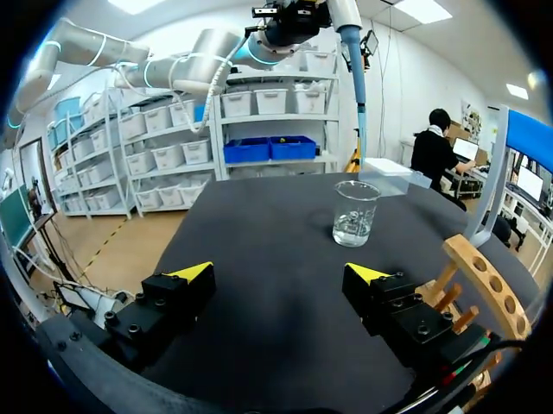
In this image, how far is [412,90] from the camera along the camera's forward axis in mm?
1827

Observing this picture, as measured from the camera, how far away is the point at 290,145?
1.557 m

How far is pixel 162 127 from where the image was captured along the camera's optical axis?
4.686ft

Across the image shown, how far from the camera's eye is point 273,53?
249 mm

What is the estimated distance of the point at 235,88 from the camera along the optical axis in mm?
1659

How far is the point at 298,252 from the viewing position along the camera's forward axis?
248 mm

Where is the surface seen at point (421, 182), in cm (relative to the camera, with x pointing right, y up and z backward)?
(39.4, 5.3, -39.6)

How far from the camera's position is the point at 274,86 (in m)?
1.701

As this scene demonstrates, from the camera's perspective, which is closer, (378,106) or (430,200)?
(430,200)

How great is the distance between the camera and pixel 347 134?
2089 mm

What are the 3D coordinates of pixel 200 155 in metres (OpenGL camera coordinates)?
(-0.773, 0.446, -1.625)

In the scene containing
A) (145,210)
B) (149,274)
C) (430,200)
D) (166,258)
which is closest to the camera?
(166,258)

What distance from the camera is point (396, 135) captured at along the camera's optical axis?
2110 millimetres

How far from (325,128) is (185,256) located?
211.8 centimetres

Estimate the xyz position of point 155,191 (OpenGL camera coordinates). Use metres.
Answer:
(-1.348, 0.103, -1.650)

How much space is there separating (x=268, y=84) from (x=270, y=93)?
43.8 centimetres

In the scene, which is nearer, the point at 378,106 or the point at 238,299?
the point at 238,299

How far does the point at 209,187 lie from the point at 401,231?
0.474 m

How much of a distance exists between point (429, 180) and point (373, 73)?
219.4 cm

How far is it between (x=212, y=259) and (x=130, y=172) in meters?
2.092

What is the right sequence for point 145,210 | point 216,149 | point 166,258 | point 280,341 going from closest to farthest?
point 280,341 < point 166,258 < point 216,149 < point 145,210

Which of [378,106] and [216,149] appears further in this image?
[378,106]

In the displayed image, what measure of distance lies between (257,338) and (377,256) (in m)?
0.189
